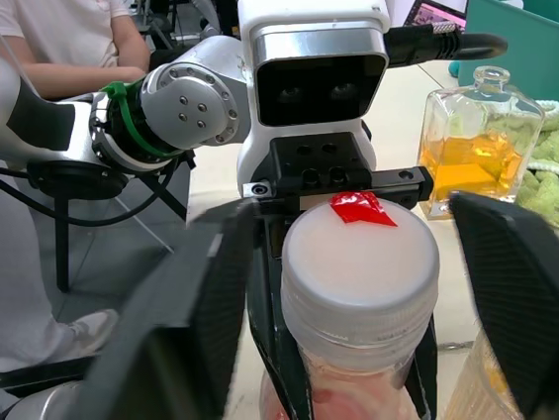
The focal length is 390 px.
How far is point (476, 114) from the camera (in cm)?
33.9
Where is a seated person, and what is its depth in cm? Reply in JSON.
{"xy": [59, 4], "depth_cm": 93.7}
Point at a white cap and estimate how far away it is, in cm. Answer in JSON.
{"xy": [360, 247], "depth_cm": 9.7}
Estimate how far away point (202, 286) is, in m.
0.064
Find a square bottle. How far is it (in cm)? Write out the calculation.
Pixel: (480, 138)
Edges: (420, 135), (530, 153)
Apparent size = √((530 - 420)² + (153 - 135)²) = 111 px
Real size ≈ 10.0 cm
Depth = focal length · real size / apparent size = 390 · 10.0 / 111 = 35.1 cm
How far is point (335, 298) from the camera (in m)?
0.085
